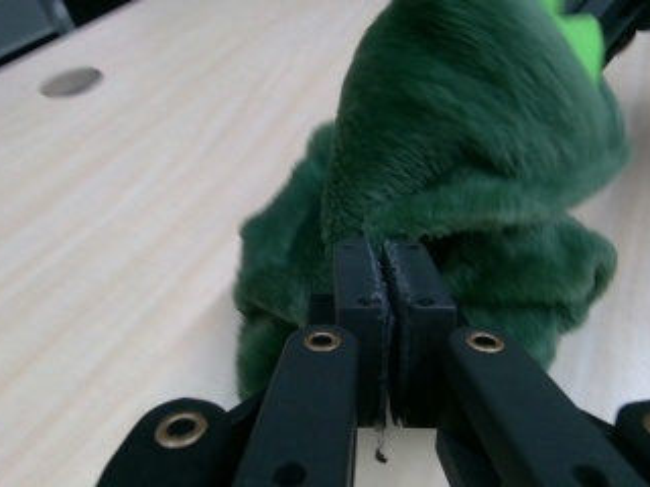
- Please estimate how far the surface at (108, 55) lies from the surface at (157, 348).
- 0.321 m
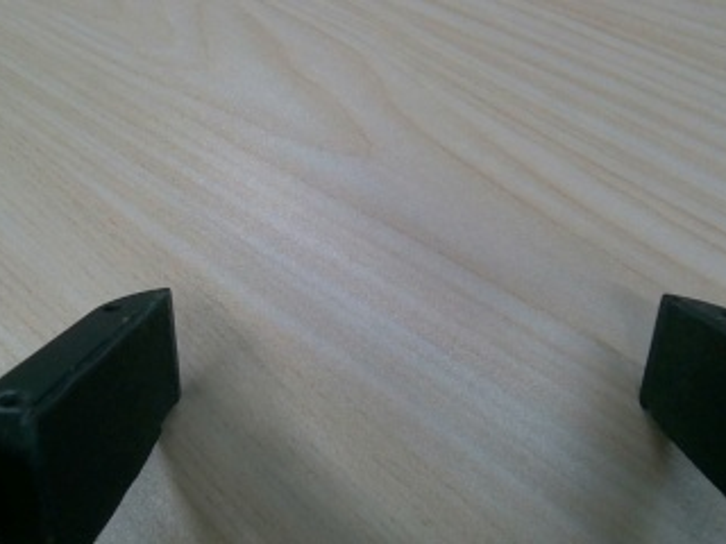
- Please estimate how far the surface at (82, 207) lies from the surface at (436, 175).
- 0.089 m
